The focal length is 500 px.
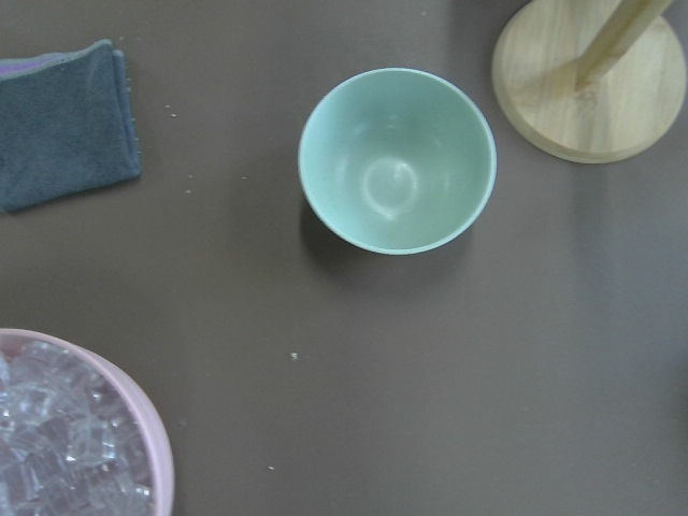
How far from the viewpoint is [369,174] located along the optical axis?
0.39m

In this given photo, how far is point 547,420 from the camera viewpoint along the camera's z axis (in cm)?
36.3

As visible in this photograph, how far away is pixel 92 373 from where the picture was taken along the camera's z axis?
31.5 cm

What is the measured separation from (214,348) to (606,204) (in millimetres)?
324

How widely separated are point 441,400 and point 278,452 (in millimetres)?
126

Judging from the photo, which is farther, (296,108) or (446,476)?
(296,108)

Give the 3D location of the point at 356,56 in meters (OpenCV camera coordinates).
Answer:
(0.009, -0.169, 0.418)

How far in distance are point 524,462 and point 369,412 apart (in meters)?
0.12

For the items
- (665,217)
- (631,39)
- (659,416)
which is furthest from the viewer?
(665,217)

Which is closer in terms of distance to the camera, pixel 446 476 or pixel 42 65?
pixel 446 476

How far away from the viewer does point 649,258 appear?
0.38m

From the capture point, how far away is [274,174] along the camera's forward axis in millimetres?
404

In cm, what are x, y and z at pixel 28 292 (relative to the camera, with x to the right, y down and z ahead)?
(-25.4, 2.9, 39.7)

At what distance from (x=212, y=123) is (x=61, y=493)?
292mm

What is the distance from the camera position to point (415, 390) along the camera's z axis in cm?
37.1

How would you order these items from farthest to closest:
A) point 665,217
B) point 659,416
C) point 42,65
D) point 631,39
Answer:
point 42,65 > point 665,217 > point 659,416 > point 631,39

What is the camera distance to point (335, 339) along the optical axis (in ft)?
1.25

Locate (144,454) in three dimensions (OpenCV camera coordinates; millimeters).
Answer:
(-125, 123, 309)

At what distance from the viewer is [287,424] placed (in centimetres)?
37.1

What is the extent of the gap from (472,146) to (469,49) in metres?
0.11

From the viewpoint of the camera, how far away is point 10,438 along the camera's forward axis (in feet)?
1.07

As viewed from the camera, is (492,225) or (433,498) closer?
(433,498)

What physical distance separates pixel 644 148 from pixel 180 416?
1.356 feet
